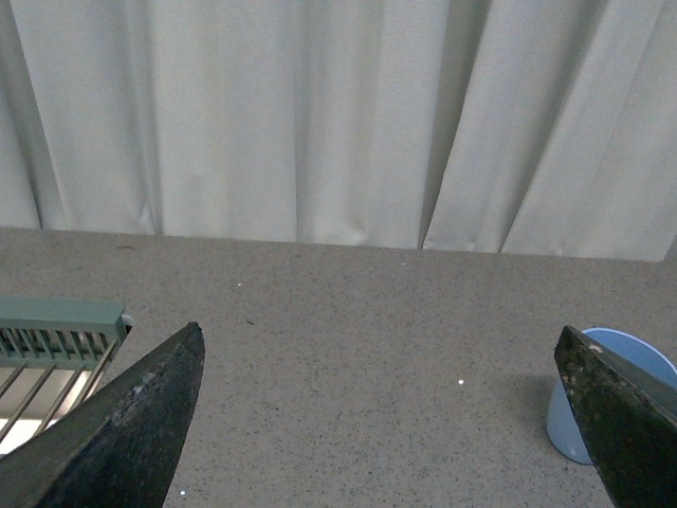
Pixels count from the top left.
Straight-line distance, the spot at pixel (401,472) to the spot at pixel (258,151)?
[a] 908 mm
[b] 204 mm
[c] 430 mm
[d] 97 mm
[c] 430 mm
Give me the range from the camera to the spot at pixel (517,62).
[a] 2076 mm
[b] 509 mm
[c] 1028 mm
[b] 509 mm
Depth estimate for the spot at pixel (180,404), please.
[a] 49 mm
[b] 87 mm
[c] 153 mm
[d] 28 mm
[b] 87 mm
Let me know the depth of the spot at pixel (354,15).
[a] 492 mm
[b] 740 mm
[a] 492 mm
